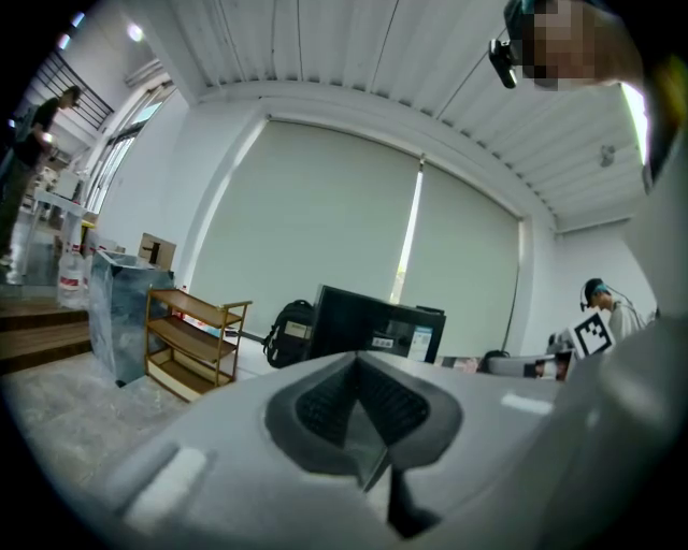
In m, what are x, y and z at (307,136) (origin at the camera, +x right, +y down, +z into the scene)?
(-0.404, -1.357, 1.295)

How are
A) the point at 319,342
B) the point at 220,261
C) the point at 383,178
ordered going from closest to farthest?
the point at 319,342 → the point at 220,261 → the point at 383,178

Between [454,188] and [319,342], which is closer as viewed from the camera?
[319,342]

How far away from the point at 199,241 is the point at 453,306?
2.366 m

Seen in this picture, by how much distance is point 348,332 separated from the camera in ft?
1.268

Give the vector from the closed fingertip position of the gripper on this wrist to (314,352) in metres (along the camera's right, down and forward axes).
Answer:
(-0.092, 0.138, 0.257)

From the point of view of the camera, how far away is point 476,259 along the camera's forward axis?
1.475m

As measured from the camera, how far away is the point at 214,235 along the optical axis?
3.746 ft

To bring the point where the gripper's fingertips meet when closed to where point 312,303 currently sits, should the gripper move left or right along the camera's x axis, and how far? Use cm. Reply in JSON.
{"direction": "left", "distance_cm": 29.8}

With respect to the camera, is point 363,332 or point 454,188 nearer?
point 363,332

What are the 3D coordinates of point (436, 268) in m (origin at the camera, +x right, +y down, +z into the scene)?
(0.815, -0.057, 1.397)

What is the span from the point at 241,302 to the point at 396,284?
116.5 centimetres

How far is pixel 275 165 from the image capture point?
1.241 metres

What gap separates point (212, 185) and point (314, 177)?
34.66 inches

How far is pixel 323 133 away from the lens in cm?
131.8

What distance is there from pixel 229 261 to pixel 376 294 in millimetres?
1255

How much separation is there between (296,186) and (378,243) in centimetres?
86.8

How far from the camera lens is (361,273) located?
1316 mm

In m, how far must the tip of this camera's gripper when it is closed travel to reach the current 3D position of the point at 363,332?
0.301

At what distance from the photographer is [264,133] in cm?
123.2

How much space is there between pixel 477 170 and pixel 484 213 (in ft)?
1.660

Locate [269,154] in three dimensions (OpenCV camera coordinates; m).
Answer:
(-0.750, -1.134, 1.235)

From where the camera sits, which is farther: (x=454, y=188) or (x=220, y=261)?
(x=454, y=188)

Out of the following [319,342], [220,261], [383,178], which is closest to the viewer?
[319,342]

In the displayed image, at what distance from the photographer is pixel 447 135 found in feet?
3.975

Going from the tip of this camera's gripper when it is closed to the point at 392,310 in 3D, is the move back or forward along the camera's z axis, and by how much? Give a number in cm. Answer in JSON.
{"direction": "forward", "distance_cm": 30.2}

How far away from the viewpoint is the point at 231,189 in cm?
117.5
